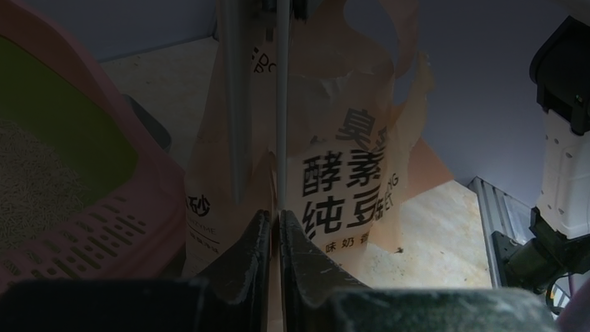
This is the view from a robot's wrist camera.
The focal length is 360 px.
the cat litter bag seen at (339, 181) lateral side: Right
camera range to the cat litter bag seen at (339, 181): 16.8 centimeters
